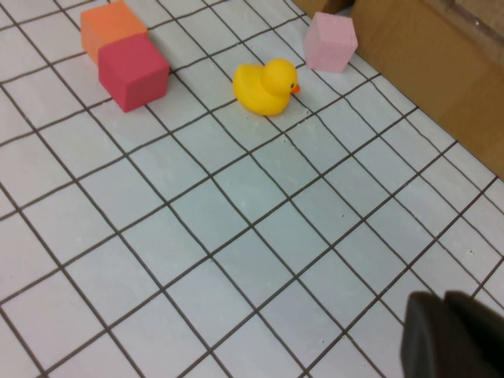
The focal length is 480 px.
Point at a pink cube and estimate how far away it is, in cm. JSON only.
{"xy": [331, 41], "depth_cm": 41.4}
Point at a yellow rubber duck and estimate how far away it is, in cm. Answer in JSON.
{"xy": [267, 87], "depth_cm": 37.8}
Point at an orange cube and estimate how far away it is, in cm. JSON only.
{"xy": [113, 27], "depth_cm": 35.4}
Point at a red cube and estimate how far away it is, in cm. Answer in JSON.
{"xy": [132, 71], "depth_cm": 33.9}
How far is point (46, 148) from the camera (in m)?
0.329
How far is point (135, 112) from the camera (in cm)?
36.3
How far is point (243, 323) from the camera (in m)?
0.306
